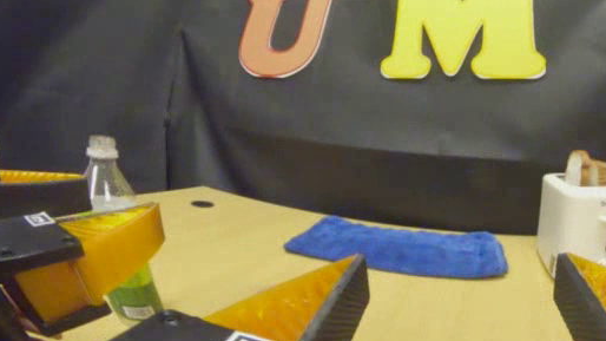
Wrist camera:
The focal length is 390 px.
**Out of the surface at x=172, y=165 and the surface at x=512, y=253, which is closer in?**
the surface at x=512, y=253

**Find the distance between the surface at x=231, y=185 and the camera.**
111.0 cm

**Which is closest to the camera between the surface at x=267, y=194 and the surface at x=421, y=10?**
the surface at x=421, y=10

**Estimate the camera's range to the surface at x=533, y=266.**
51.6 cm

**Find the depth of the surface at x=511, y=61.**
61.1 cm

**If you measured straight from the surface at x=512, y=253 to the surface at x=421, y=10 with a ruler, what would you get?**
60.6 cm

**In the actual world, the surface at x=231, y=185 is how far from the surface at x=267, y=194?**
14.6 cm

